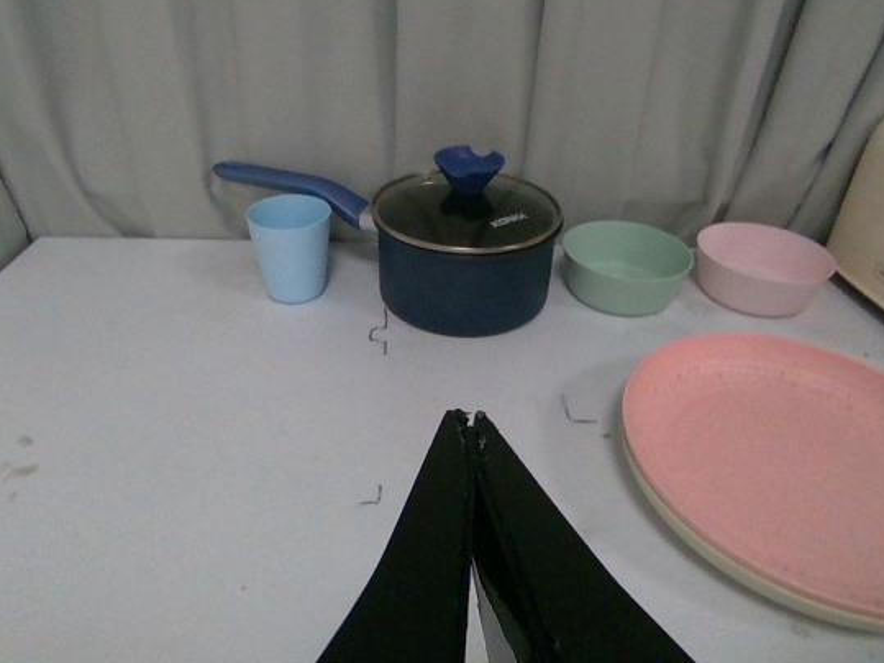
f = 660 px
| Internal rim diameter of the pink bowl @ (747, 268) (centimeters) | 11.1 |
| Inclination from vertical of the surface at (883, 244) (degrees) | 1 |
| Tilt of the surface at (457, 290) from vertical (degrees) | 6 |
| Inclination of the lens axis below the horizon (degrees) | 36 |
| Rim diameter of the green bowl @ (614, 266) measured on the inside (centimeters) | 11.2 |
